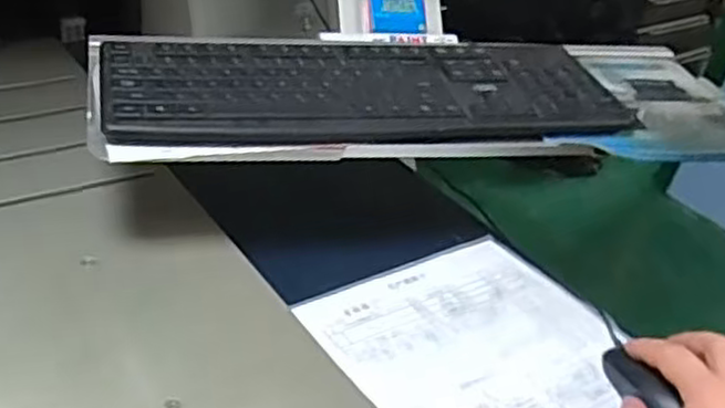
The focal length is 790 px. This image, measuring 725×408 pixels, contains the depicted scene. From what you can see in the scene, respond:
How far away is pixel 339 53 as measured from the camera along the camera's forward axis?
70.6 cm

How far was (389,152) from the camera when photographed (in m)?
0.630

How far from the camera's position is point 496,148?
0.664 m

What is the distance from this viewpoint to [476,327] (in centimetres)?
61.7

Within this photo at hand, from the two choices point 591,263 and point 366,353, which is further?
point 591,263

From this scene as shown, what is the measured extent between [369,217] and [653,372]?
0.317m

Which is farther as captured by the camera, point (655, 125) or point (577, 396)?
point (655, 125)

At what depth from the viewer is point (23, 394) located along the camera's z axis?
0.480 meters

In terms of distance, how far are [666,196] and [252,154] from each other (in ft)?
7.538

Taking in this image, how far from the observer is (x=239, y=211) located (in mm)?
759

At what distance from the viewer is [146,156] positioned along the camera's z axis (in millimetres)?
573

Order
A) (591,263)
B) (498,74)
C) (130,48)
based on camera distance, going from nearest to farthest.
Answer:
(130,48) < (498,74) < (591,263)

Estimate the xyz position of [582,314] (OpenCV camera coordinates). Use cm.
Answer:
(16.9, 8.5, 63.9)

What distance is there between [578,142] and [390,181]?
0.189m

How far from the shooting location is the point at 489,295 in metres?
0.651

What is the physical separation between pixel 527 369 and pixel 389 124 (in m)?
0.209

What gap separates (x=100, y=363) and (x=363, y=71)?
32.9cm

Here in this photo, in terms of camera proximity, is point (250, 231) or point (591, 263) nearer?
point (250, 231)

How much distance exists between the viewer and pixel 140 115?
0.577 meters

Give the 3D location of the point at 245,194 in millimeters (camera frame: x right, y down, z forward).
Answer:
(-113, -10, 759)

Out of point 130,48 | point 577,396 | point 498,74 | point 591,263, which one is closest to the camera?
point 577,396

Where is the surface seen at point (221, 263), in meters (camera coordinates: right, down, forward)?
(-0.108, 0.046, 0.607)

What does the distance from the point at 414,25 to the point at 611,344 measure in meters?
0.364
